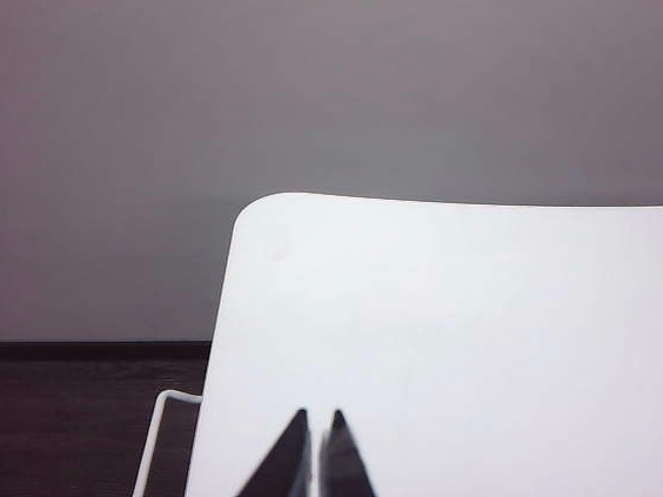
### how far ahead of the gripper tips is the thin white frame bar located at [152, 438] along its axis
157 mm

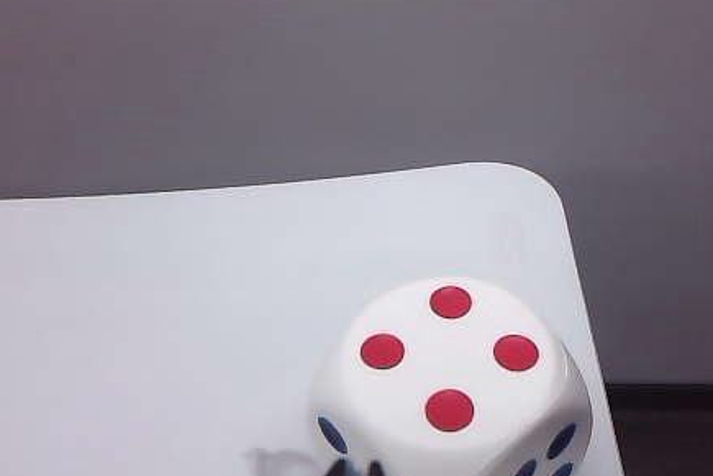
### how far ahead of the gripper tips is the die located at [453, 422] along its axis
106 mm

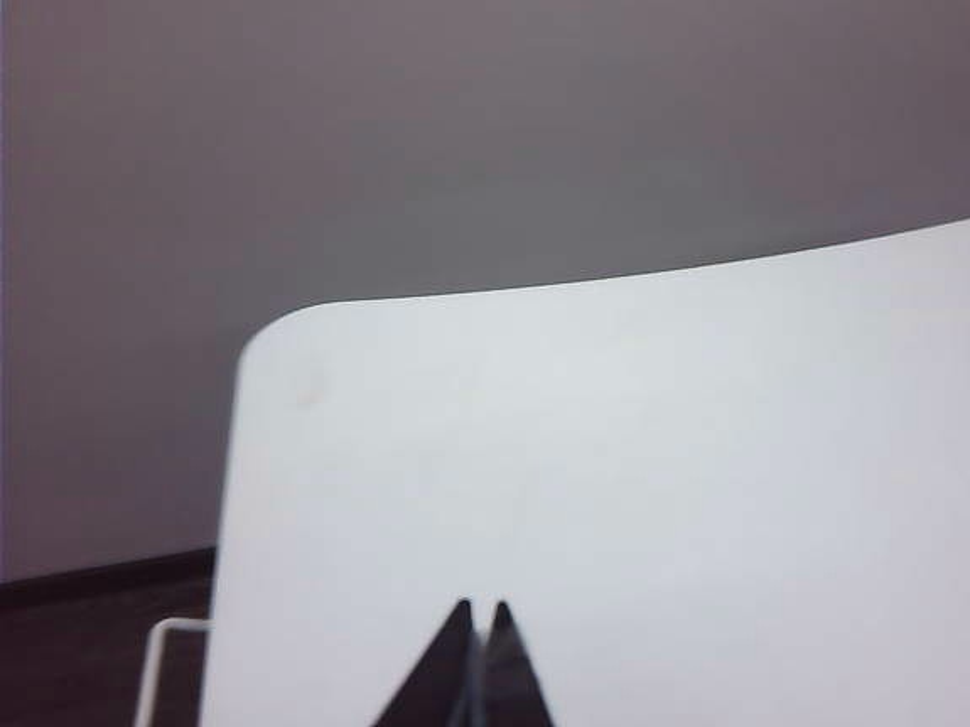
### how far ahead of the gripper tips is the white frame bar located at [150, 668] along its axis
152 mm

